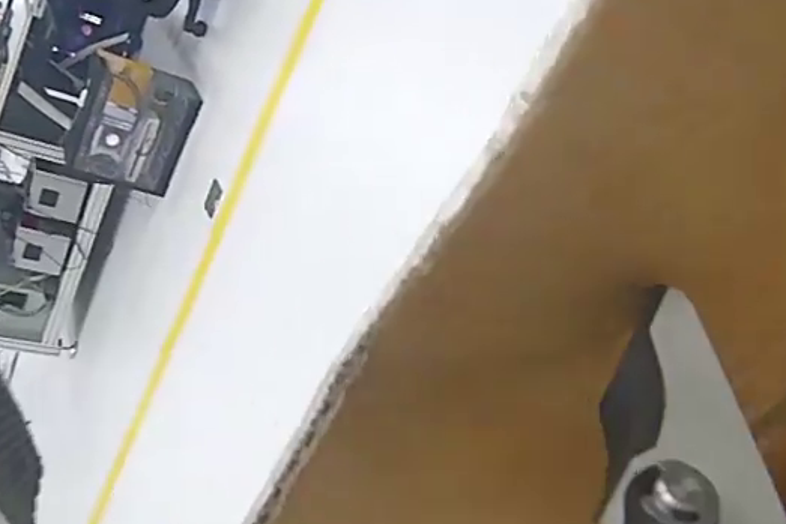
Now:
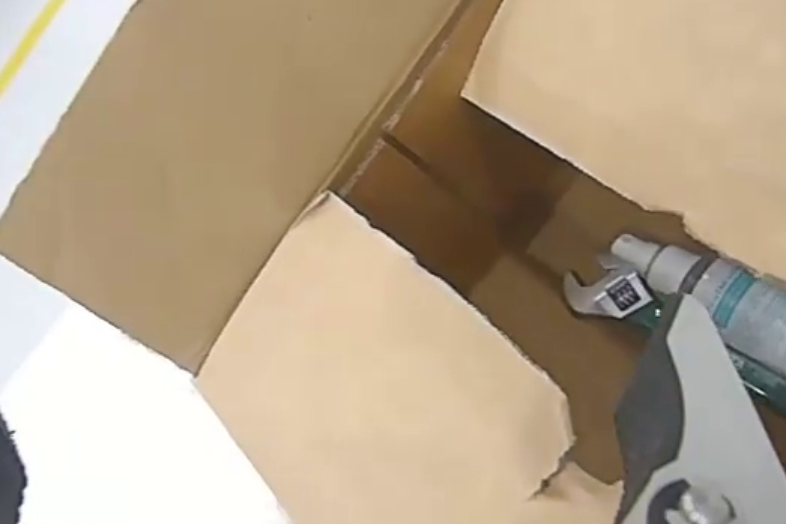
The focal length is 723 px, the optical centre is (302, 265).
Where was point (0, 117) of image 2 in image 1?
[241, 219]
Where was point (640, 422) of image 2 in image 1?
on the gripper
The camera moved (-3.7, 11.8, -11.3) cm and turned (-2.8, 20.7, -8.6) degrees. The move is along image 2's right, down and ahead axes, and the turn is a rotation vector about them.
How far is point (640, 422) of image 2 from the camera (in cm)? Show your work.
Same point in image 1: it moves with the camera, so can't triangulate
Estimated depth ≈ 10.5 cm
